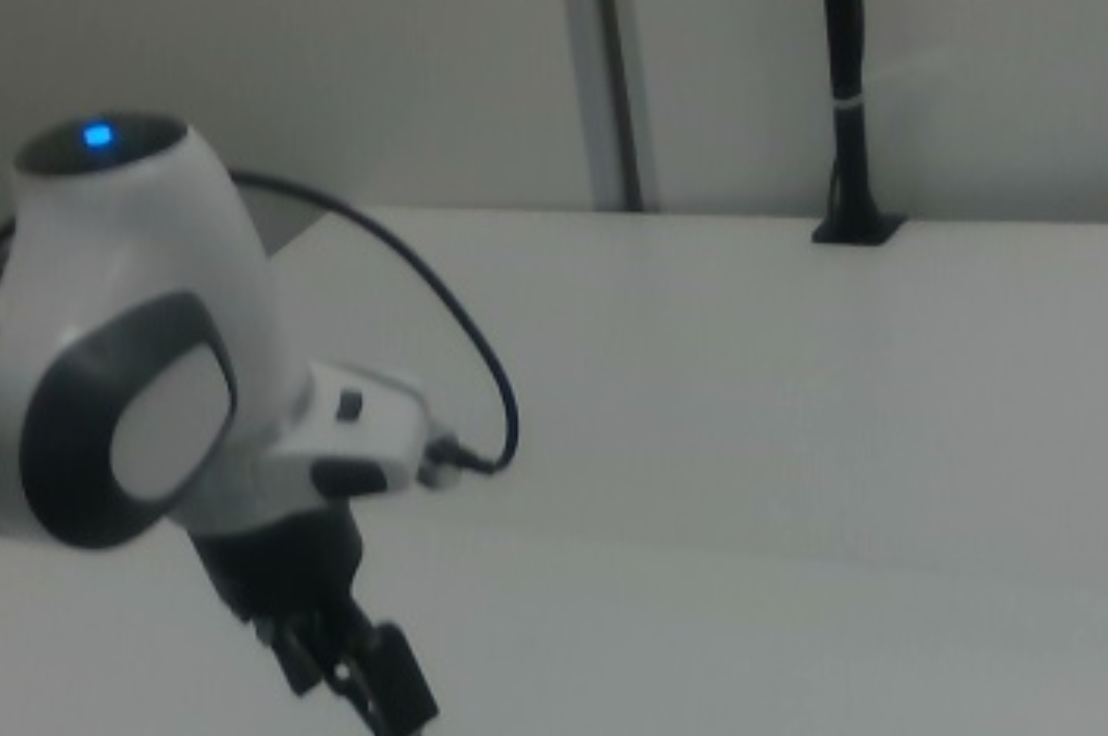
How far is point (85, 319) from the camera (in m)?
0.708
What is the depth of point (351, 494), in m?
0.825
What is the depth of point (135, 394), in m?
0.706
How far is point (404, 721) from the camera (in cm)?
89.8
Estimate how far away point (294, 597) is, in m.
0.870
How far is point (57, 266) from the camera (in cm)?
71.2
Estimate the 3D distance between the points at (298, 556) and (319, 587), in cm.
2.2
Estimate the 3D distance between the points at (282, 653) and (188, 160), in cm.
31.4
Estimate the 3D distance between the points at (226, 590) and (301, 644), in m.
0.047
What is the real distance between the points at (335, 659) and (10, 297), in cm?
25.8
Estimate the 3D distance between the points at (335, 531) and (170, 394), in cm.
15.8
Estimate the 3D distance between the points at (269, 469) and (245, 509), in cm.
2.5
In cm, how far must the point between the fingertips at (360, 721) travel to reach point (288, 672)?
4.8
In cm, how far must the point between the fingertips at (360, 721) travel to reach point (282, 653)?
5.4
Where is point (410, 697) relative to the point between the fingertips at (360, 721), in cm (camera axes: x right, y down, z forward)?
3.1, -1.4, -6.4
